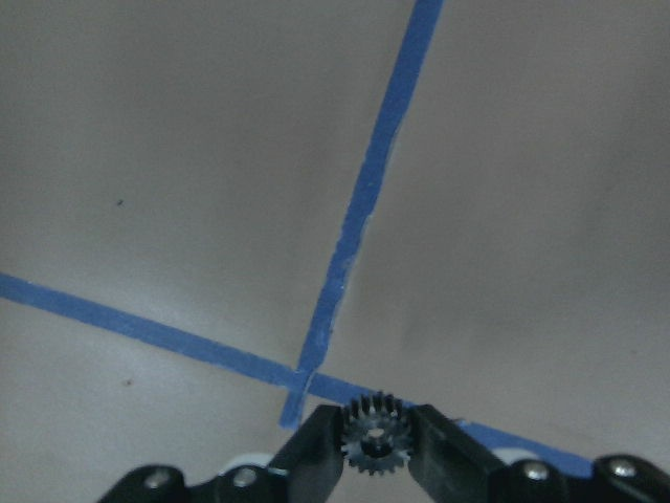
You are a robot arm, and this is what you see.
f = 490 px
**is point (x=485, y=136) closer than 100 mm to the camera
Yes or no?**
No

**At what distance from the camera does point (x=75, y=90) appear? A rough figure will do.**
194 mm

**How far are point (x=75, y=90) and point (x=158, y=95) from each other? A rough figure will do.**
35 mm

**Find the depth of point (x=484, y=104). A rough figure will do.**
186 mm

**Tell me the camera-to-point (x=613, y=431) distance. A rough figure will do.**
205 mm

